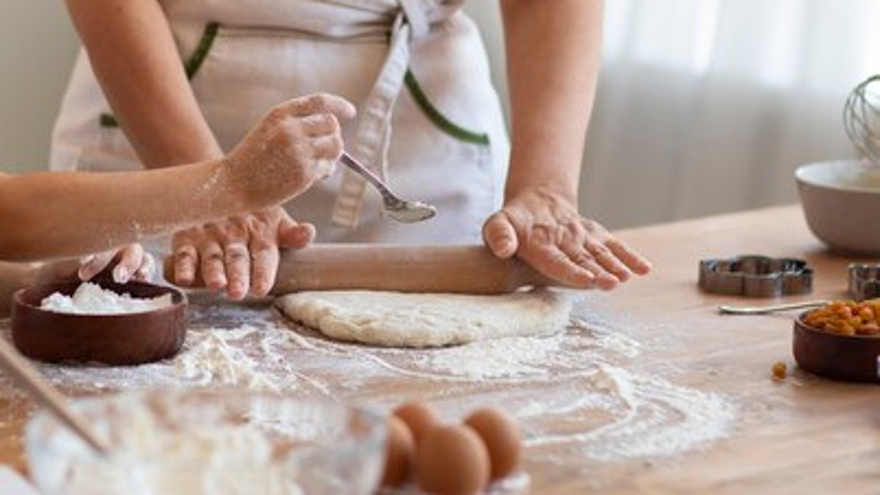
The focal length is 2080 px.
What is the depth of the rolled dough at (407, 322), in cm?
169.4
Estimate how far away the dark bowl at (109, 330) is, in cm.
155.4
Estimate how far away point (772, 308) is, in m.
1.79
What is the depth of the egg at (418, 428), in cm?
128.2
